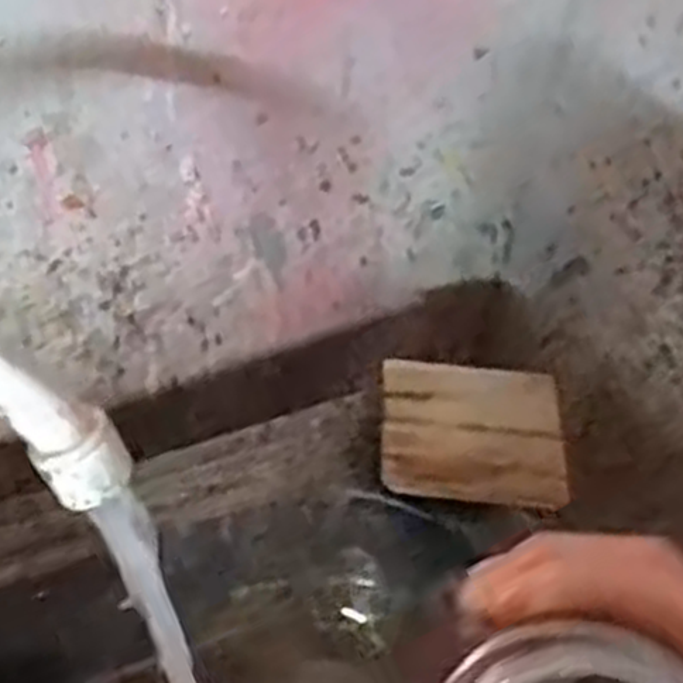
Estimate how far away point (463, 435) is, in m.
0.610
